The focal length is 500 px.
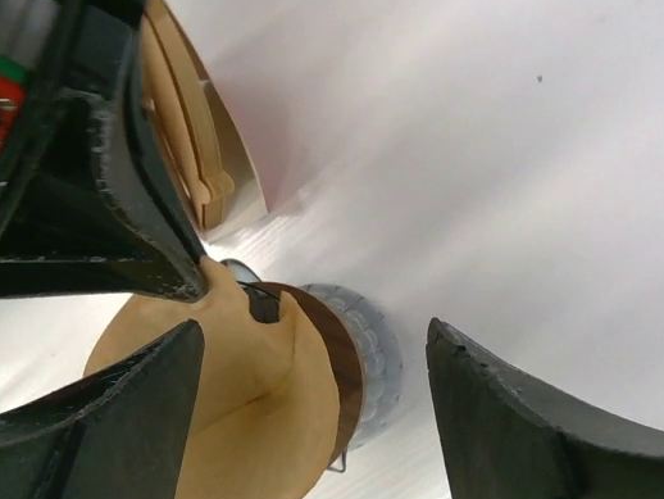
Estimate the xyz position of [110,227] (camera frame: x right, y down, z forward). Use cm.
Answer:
(-6.7, -0.7, 15.0)

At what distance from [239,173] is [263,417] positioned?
18.1cm

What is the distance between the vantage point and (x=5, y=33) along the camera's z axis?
0.085 m

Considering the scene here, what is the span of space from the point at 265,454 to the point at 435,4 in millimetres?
325

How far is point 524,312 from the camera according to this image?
0.317 metres

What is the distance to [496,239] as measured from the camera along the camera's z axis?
32.8cm

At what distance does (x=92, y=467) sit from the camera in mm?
76

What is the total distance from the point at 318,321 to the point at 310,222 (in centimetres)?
12.9

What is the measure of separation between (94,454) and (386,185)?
29.5 centimetres

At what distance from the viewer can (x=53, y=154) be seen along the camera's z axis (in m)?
0.118

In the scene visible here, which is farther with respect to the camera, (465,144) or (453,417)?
(465,144)

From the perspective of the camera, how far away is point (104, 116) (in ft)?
0.323

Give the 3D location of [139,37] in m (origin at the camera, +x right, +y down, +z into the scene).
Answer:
(-0.045, -0.049, 0.117)

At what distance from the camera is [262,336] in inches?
7.99

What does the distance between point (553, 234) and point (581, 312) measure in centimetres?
5.2

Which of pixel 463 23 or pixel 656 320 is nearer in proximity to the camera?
pixel 656 320

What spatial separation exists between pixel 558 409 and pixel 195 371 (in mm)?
96

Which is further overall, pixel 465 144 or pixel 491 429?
pixel 465 144

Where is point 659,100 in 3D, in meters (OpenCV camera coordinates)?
(0.207, -0.094, 0.320)

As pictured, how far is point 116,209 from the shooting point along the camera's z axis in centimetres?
12.8

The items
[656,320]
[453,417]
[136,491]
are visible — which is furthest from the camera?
[656,320]

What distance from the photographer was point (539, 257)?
321 mm

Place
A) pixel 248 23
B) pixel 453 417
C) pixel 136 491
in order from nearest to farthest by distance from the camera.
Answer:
pixel 136 491 → pixel 453 417 → pixel 248 23
